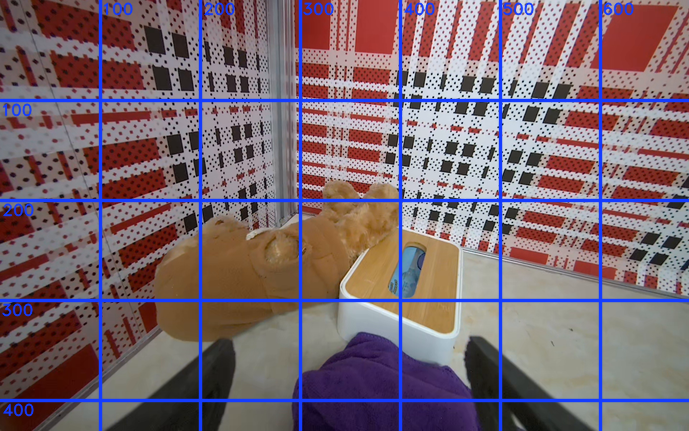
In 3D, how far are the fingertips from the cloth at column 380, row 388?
About 100 mm straight-line.
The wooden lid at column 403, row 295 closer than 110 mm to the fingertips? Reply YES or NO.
NO
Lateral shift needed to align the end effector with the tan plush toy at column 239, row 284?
Probably 107 mm left.
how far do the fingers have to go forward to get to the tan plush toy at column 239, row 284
It's 121 mm.
